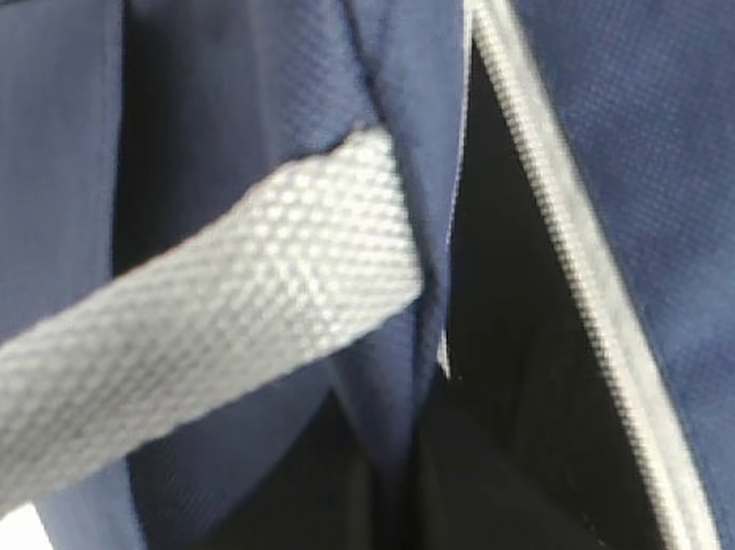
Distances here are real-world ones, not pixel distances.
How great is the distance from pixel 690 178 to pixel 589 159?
15 millimetres

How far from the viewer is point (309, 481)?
8.2cm

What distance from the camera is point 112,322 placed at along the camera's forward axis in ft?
0.278

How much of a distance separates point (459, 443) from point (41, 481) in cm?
4.6

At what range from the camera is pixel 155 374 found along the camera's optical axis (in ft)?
0.279

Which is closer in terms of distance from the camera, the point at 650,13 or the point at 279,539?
the point at 279,539

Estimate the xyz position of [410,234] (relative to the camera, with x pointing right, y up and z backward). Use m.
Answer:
(0.005, 0.005, -0.092)

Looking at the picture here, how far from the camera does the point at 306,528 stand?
0.240ft

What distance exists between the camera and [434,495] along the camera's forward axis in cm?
8.1

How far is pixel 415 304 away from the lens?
0.095 metres

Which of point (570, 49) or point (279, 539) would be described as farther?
point (570, 49)

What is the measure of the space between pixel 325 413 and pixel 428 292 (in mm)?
20

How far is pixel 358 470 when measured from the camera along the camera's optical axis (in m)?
0.085

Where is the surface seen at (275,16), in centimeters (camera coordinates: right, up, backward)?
(-1.0, 2.9, -8.7)

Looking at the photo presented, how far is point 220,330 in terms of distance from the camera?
0.085 metres

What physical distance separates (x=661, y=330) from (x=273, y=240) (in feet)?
0.188

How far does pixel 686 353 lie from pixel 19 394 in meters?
0.085

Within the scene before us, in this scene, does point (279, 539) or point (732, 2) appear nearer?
point (279, 539)

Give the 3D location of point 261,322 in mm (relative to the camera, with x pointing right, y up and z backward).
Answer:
(-12, -5, -86)

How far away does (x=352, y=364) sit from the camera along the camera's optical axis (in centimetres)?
9.4

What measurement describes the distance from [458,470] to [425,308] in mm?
20
